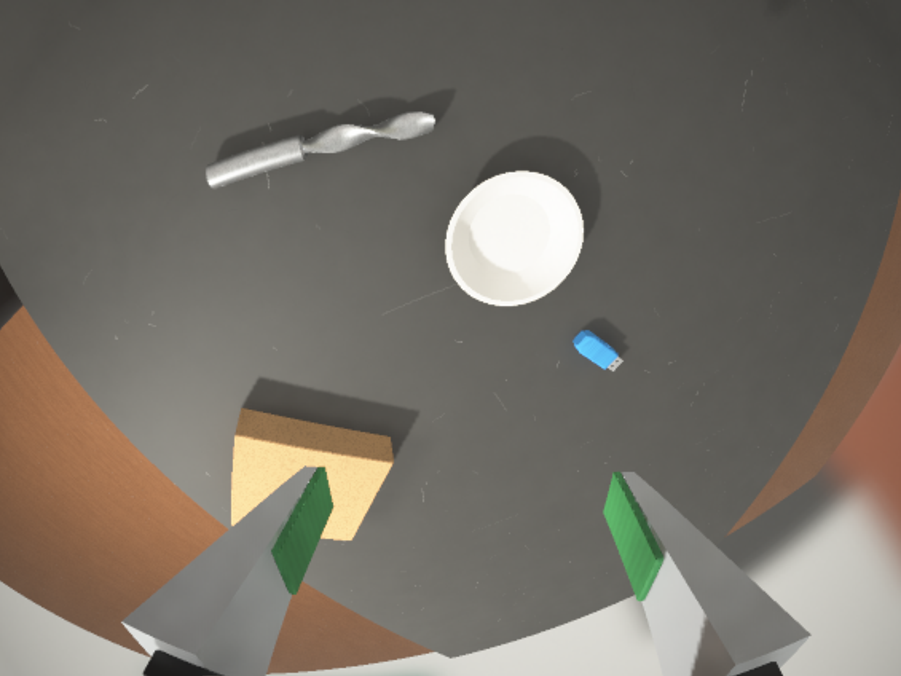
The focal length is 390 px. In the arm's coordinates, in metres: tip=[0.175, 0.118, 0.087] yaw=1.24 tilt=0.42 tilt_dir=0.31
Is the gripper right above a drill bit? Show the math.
Drill bit: pixel (319, 142)
Going straight down, the gripper lands at: (402, 256)
Offset right in the image ≈ -0.035 m
Offset up in the image ≈ 0.067 m
Image right, in the arm's axes = (cos(yaw), sin(yaw)) = (cos(1.24), sin(1.24)) = (0.325, 0.946)
Image up, in the arm's axes = (-sin(yaw), cos(yaw)) = (-0.946, 0.325)
Move = offset right * image right + offset up * image up = -0.035 * (0.325, 0.946) + 0.067 * (-0.946, 0.325) = (-0.075, -0.011) m
New position = tip + move = (0.175, 0.118) + (-0.075, -0.011) = (0.100, 0.107) m
Distance to move = sqrt((-0.075)^2 + (-0.011)^2) = 0.076 m
Lined up (within 0.02 m)? 0.076 >= 0.02, so no
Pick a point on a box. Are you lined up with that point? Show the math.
Box: pixel (308, 444)
Going straight down, the gripper lands at: (402, 256)
Offset right in the image ≈ -0.077 m
Offset up in the image ≈ -0.109 m
Image right, in the arm's axes = (cos(yaw), sin(yaw)) = (cos(1.24), sin(1.24)) = (0.325, 0.946)
Image up, in the arm's axes = (-sin(yaw), cos(yaw)) = (-0.946, 0.325)
Move = offset right * image right + offset up * image up = -0.077 * (0.325, 0.946) + (-0.109) * (-0.946, 0.325) = (0.078, -0.108) m
New position = tip + move = (0.175, 0.118) + (0.078, -0.108) = (0.253, 0.010) m
Distance to move = sqrt(0.078^2 + (-0.108)^2) = 0.133 m
Lined up (within 0.02 m)? 0.133 >= 0.02, so no
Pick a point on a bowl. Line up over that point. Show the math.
Bowl: pixel (514, 238)
Going straight down, the gripper lands at: (402, 256)
Offset right in the image ≈ 0.061 m
Offset up in the image ≈ 0.007 m
Image right, in the arm's axes = (cos(yaw), sin(yaw)) = (cos(1.24), sin(1.24)) = (0.325, 0.946)
Image up, in the arm's axes = (-sin(yaw), cos(yaw)) = (-0.946, 0.325)
Move = offset right * image right + offset up * image up = 0.061 * (0.325, 0.946) + 0.007 * (-0.946, 0.325) = (0.013, 0.060) m
New position = tip + move = (0.175, 0.118) + (0.013, 0.060) = (0.188, 0.178) m
Distance to move = sqrt(0.013^2 + 0.060^2) = 0.061 m
Lined up already (within 0.02 m)? 0.061 >= 0.02, so no
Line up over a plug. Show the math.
Plug: pixel (597, 349)
Going straight down, the gripper lands at: (402, 256)
Offset right in the image ≈ 0.127 m
Offset up in the image ≈ -0.076 m
Image right, in the arm's axes = (cos(yaw), sin(yaw)) = (cos(1.24), sin(1.24)) = (0.325, 0.946)
Image up, in the arm's axes = (-sin(yaw), cos(yaw)) = (-0.946, 0.325)
Move = offset right * image right + offset up * image up = 0.127 * (0.325, 0.946) + (-0.076) * (-0.946, 0.325) = (0.113, 0.095) m
New position = tip + move = (0.175, 0.118) + (0.113, 0.095) = (0.288, 0.213) m
Distance to move = sqrt(0.113^2 + 0.095^2) = 0.148 m
Lined up already (within 0.02 m)? 0.148 >= 0.02, so no
